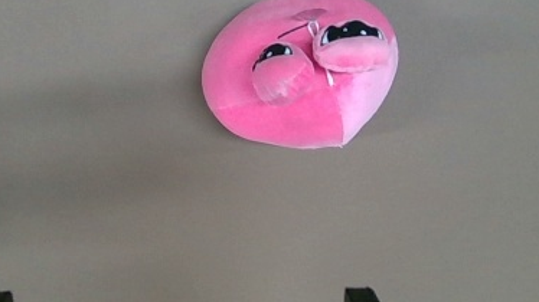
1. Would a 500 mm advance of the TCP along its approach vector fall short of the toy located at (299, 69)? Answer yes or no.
No
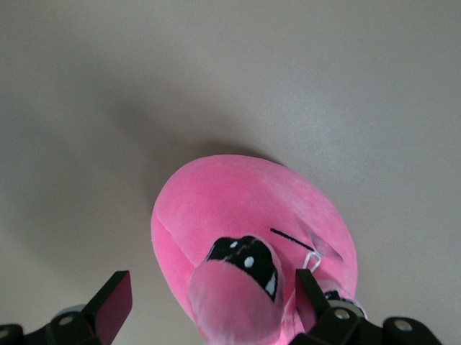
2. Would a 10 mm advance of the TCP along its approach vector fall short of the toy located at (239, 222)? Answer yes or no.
Yes
